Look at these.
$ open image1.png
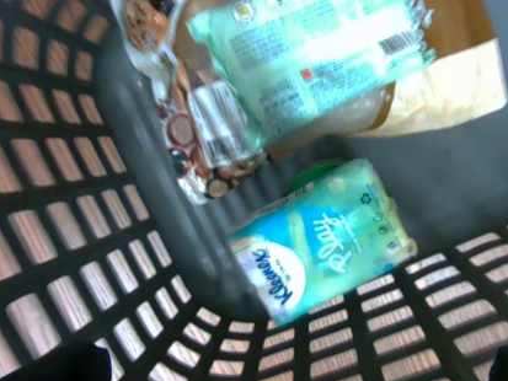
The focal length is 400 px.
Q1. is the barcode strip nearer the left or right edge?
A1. right

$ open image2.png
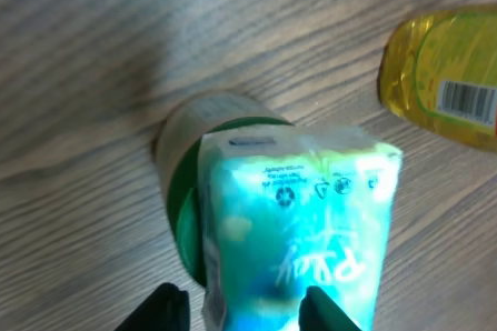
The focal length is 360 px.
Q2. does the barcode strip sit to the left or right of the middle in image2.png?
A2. right

